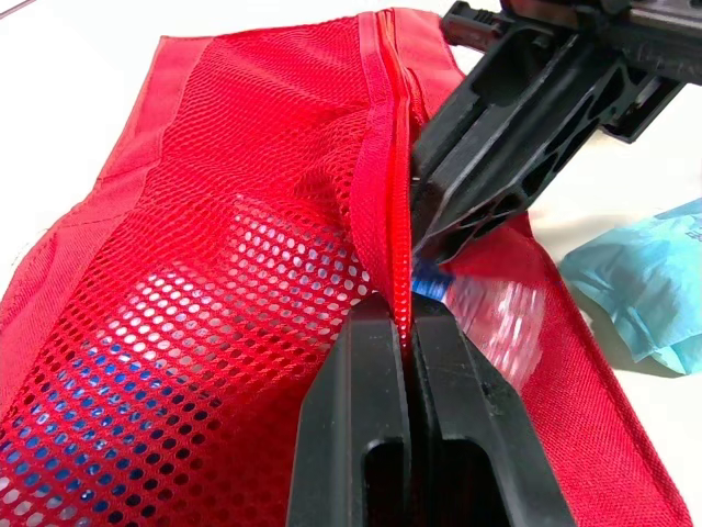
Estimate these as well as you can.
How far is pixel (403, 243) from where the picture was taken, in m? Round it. around 0.08 m
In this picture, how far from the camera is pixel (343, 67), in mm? around 168 mm
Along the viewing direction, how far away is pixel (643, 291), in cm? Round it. around 15 cm
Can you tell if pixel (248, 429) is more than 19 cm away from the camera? no
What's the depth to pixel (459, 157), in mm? around 101 mm
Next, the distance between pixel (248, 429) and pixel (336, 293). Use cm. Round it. around 4 cm
